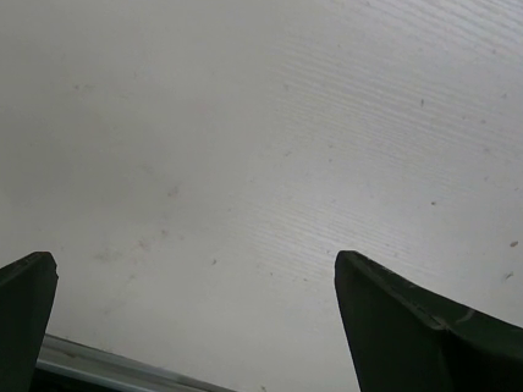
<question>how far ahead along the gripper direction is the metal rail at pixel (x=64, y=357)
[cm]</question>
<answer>7.9 centimeters.</answer>
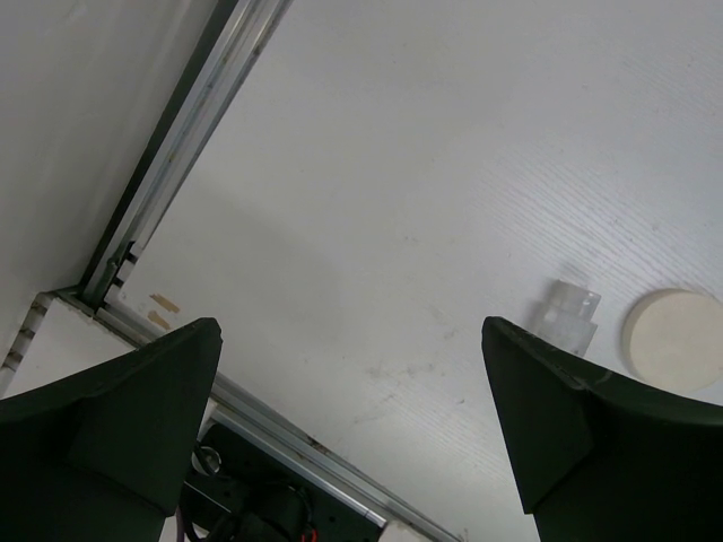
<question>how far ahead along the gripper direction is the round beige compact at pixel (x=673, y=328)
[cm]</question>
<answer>12.4 centimeters.</answer>
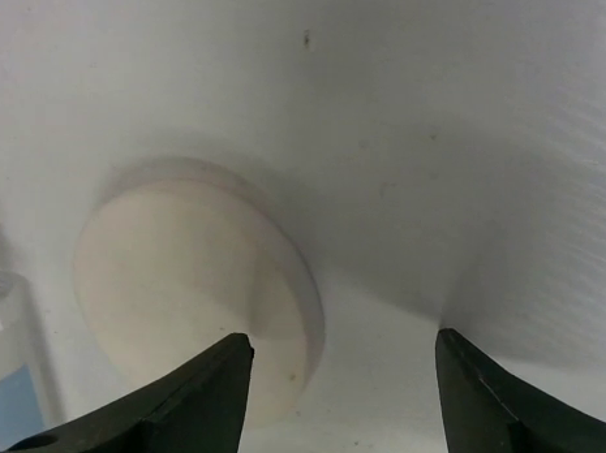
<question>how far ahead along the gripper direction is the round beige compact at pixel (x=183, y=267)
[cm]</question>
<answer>2.9 centimeters.</answer>
